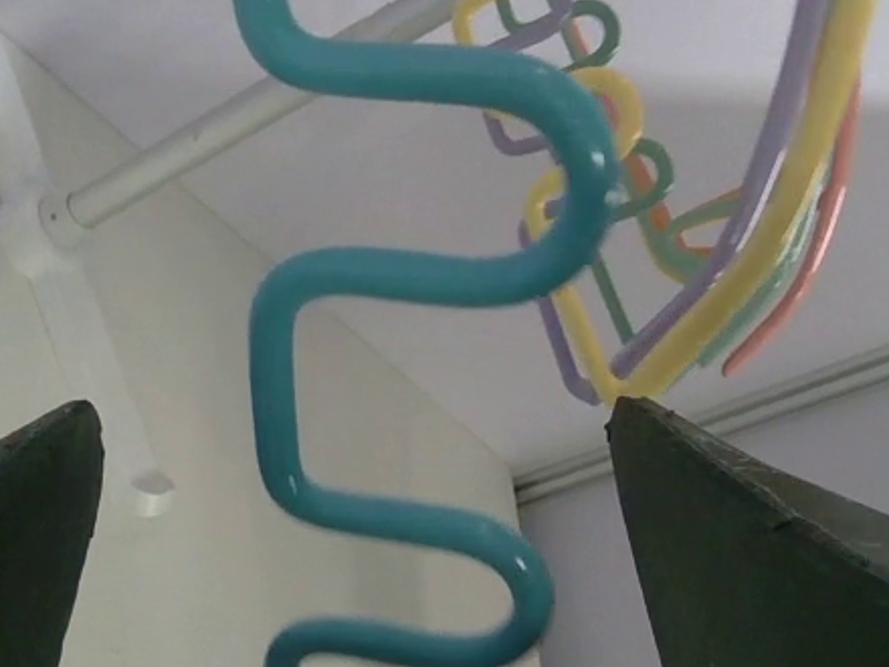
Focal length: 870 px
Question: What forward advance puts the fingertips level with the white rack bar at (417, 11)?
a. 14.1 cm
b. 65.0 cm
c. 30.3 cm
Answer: c

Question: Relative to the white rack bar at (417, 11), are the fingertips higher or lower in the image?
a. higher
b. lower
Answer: b

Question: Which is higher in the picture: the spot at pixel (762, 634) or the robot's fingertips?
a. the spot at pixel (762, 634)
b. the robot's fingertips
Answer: b

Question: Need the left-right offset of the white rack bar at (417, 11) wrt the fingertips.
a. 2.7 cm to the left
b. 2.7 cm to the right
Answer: b

